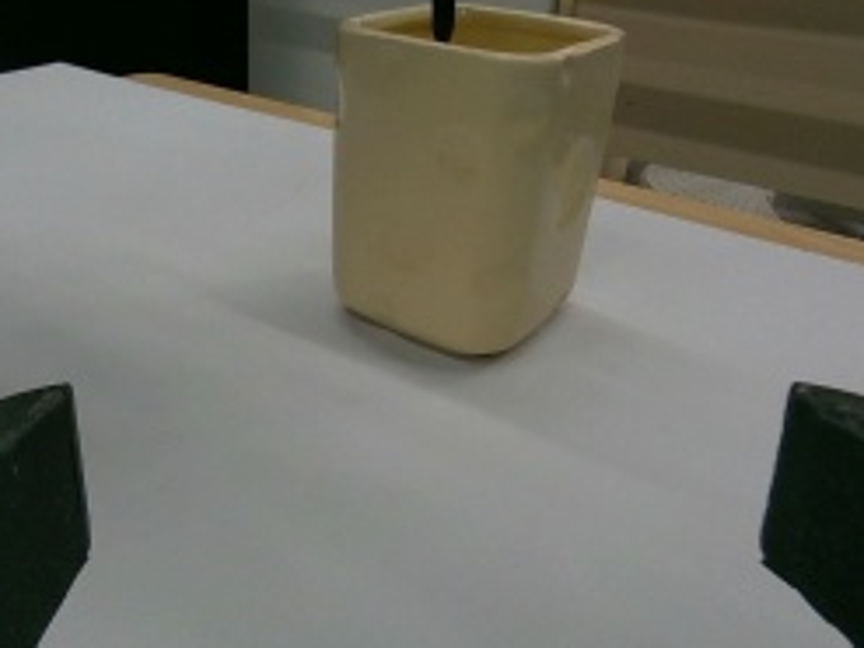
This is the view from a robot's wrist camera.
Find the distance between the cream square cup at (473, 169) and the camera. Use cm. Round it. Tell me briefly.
The depth of the cream square cup at (473, 169) is 24 cm.
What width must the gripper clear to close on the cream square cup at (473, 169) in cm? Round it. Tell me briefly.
Side to side, the width of the cream square cup at (473, 169) is about 9 cm.
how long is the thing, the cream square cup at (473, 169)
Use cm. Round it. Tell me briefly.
The maximum extent of the cream square cup at (473, 169) is roughly 13 cm.
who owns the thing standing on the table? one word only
unknown
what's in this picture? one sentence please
a squarish cream cup with a dark stick-like thing in it stands on a white surface, with two dark gripper fingers at the sides of the view.
